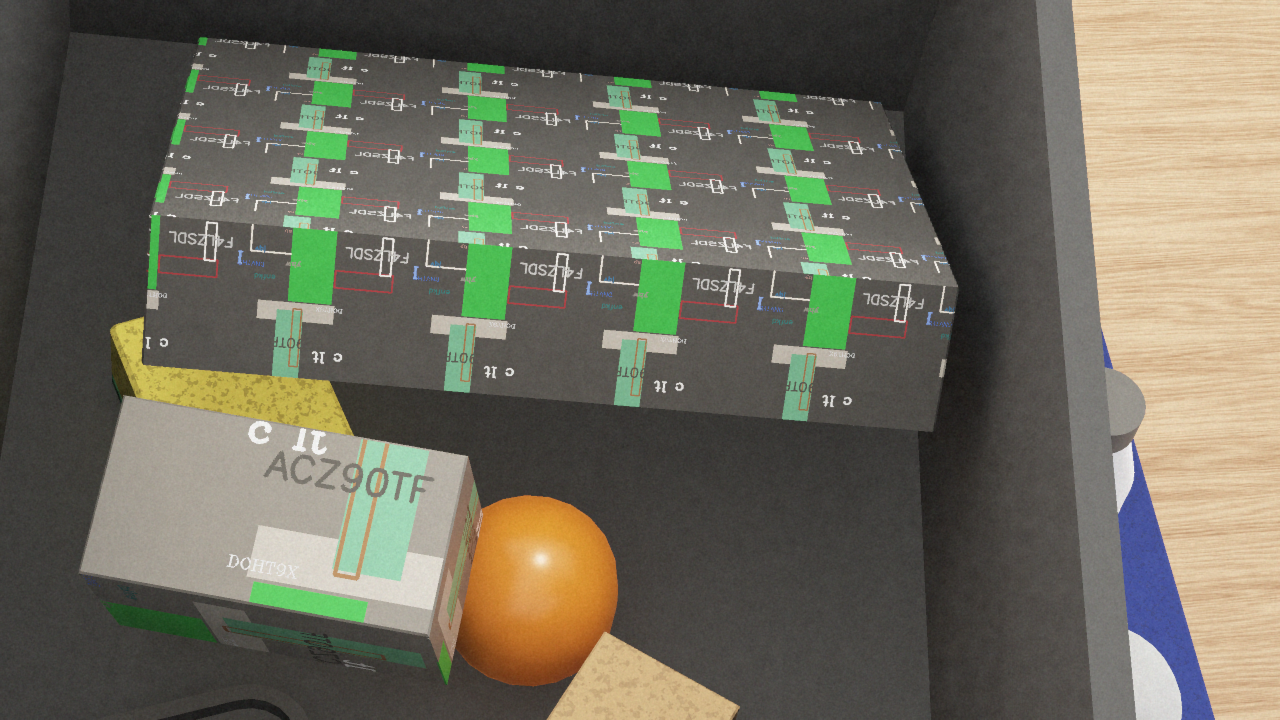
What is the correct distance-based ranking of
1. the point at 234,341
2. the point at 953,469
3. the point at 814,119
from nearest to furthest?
the point at 234,341 → the point at 953,469 → the point at 814,119

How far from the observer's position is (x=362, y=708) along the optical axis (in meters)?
1.112

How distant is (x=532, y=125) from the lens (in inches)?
45.97

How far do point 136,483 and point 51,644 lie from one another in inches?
4.96

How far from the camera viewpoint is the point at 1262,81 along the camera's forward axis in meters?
2.586

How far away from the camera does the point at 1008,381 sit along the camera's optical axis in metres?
1.058

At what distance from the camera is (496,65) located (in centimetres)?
129.1

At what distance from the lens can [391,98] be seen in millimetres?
1178

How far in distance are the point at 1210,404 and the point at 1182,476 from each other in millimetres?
78

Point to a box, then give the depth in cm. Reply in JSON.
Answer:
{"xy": [545, 238], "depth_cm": 105.3}

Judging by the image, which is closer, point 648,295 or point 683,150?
point 648,295

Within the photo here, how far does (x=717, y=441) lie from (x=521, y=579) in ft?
0.511

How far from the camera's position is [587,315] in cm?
105.3

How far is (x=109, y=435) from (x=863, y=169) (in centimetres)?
32.1

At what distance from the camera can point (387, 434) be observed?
1182 millimetres

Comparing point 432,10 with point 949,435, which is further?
point 432,10

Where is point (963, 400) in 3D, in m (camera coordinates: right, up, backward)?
(0.126, -0.016, -1.133)

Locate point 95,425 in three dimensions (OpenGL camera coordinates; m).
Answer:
(-0.219, -0.026, -1.167)
